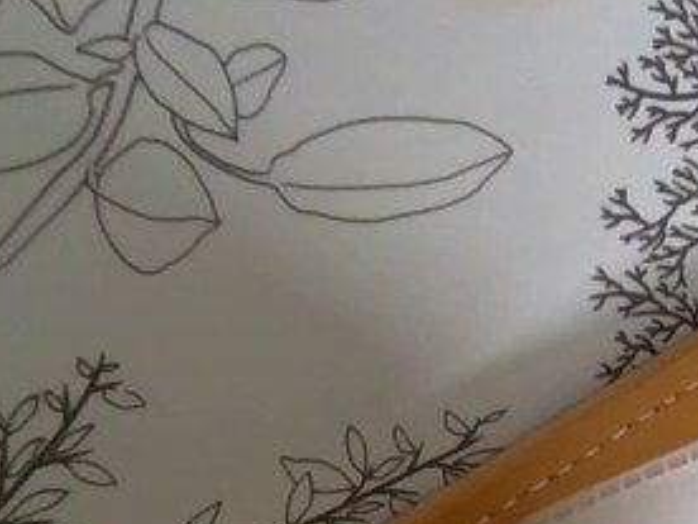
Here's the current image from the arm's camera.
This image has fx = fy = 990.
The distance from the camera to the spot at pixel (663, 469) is 8.6 cm.
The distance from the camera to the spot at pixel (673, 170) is 9.0 cm.
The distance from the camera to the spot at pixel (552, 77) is 8.6 cm.
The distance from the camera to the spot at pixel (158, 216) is 7.9 cm.
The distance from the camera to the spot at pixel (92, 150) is 7.8 cm.
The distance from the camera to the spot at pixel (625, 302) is 8.9 cm.
